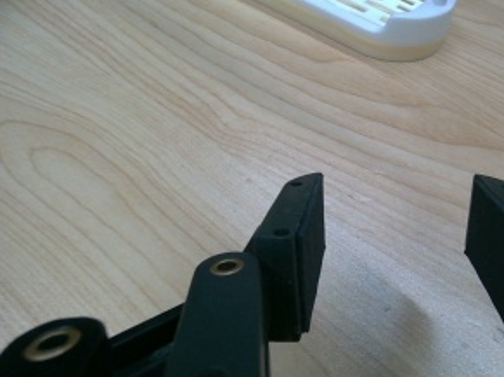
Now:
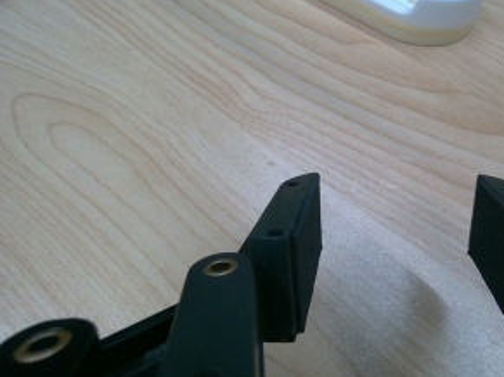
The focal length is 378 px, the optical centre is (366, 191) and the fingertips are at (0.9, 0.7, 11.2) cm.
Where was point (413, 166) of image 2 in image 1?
[385, 179]
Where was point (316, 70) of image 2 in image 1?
[292, 88]
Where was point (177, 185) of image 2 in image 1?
[157, 205]
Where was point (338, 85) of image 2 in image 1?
[313, 103]
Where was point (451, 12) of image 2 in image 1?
[421, 29]
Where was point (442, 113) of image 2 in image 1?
[414, 126]
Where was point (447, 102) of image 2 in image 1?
[419, 116]
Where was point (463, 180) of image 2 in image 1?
[435, 191]
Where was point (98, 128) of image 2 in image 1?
[79, 152]
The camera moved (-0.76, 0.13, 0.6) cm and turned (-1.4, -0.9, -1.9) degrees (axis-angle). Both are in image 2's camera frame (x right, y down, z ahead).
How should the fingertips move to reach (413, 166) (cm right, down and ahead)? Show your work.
Same point in image 1: (385, 179)
Lens distortion: small
Corrected for the turn = (385, 179) rotated by (1.4, 0.9, 1.9) degrees = (392, 170)
Parallax in x = 392 - 413 = -21 px
Pixels from centre = 392 - 366 = 26 px
Depth = (focal length * move right - pixels from centre * move ahead) / parallax = (378 * (-0.76) - 26 * 0.6) / (-21) = (-287.28 - 15.6) / (-21) = -302.88 / (-21) = 14.4 cm
Right of the camera = (x - centre x) * depth / focal length = (413 - 366) * 14.4 / 378 = 1.8 cm
Down from the camera = (y - centre y) * depth / focal length = (166 - 191) * 14.4 / 378 = -1.0 cm
Offset = (right, down, depth) - fingertips = (1.8, -1.0, 14.4) - (0.9, 0.7, 11.2) = (0.9, -1.7, 3.2) cm
Between the fingers? no
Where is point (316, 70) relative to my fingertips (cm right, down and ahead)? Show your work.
Same point in image 1: (292, 88)
Lens distortion: small
Corrected for the turn = (292, 88) rotated by (1.4, 0.9, 1.9) degrees = (301, 76)
Parallax in x = 301 - 316 = -15 px
Pixels from centre = 301 - 366 = -65 px
Depth = (focal length * move right - pixels from centre * move ahead) / parallax = (378 * (-0.76) - (-65) * 0.6) / (-15) = (-287.28 - (-39)) / (-15) = -248.28 / (-15) = 16.6 cm
Right of the camera = (x - centre x) * depth / focal length = (316 - 366) * 16.6 / 378 = -2.2 cm
Down from the camera = (y - centre y) * depth / focal length = (70 - 191) * 16.6 / 378 = -5.3 cm
Offset = (right, down, depth) - fingertips = (-2.2, -5.3, 16.6) - (0.9, 0.7, 11.2) = (-3.1, -6.0, 5.4) cm
Between the fingers? no
